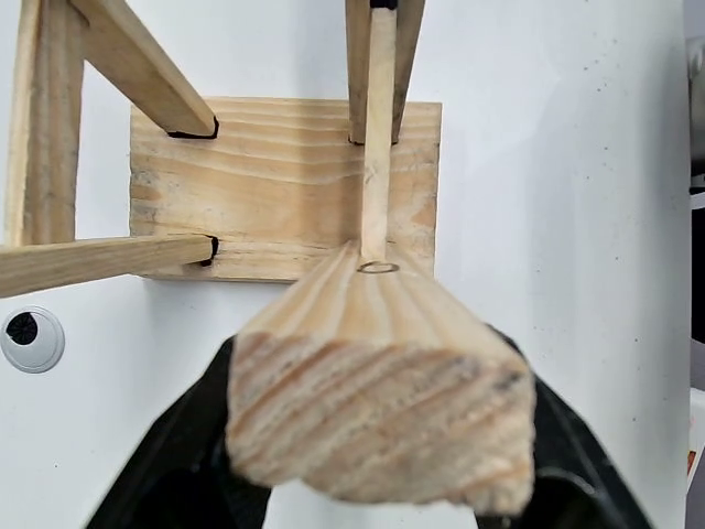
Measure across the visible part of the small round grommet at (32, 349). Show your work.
Actual size ≈ 5.7 cm
Edge pixels: (32, 306), (32, 373)
Size in the image = 373 - 306 = 67 px
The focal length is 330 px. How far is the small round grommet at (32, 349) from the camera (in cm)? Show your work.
Distance = focal length · actual size / size in the image = 330 · 5.7 / 67 = 28.1 cm
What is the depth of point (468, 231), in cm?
27.1
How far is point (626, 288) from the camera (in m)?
0.275
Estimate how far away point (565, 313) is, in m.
0.276
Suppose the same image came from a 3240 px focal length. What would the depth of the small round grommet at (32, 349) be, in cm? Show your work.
Distance = focal length · actual size / size in the image = 3240 · 5.7 / 67 = 275.6 cm
